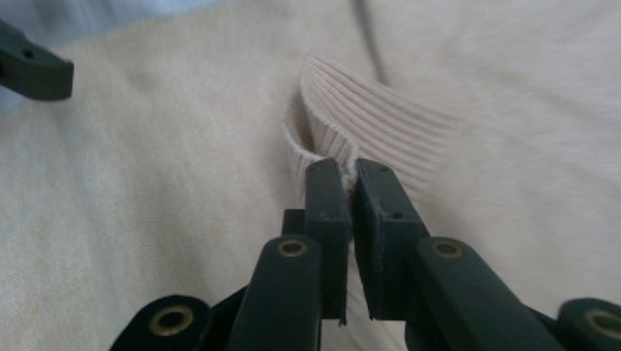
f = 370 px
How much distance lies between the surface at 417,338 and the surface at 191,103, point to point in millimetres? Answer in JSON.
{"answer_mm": 142}

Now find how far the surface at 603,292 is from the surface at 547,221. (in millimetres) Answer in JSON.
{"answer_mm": 27}

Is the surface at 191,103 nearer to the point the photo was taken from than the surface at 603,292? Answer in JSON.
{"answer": false}

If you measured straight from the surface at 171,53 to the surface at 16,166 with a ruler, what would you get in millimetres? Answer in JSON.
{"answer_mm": 86}

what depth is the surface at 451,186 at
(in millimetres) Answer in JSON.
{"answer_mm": 131}

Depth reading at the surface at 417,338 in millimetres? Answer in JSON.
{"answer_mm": 71}

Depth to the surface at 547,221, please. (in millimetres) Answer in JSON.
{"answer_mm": 131}

